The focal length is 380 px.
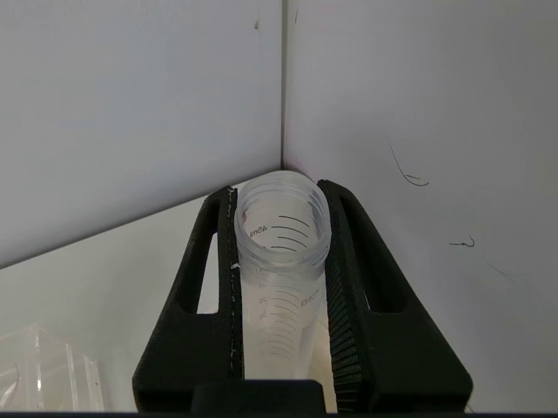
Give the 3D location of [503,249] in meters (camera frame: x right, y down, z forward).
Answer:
(0.086, 0.016, 0.153)

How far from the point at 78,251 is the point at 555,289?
28.8 cm

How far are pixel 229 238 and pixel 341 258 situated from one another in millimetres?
31

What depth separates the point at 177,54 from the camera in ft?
0.761

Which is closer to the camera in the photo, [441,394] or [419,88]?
[441,394]

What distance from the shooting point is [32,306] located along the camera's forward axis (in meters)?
0.252

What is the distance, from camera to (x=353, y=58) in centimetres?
19.7

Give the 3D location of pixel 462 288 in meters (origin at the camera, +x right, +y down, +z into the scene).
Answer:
(0.086, 0.038, 0.185)

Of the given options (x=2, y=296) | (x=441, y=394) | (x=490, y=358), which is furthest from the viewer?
(x=2, y=296)

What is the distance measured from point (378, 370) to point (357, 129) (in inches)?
6.53

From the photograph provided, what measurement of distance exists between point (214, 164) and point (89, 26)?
0.458 ft

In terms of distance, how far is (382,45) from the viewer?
174 millimetres

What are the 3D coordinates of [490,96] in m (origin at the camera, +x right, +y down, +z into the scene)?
(0.071, -0.038, 0.134)

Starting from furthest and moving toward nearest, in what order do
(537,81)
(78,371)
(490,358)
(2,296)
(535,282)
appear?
(2,296)
(78,371)
(490,358)
(535,282)
(537,81)

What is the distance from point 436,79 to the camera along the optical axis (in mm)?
153

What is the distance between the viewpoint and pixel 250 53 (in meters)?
0.257

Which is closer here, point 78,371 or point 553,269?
point 553,269

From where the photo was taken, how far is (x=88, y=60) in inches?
8.17

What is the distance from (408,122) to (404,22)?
4.2cm

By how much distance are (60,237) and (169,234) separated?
0.088 metres

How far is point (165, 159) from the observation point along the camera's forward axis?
28.5 centimetres

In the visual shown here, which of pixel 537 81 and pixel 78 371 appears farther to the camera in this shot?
pixel 78 371

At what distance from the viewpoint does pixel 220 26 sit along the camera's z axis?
0.233 m
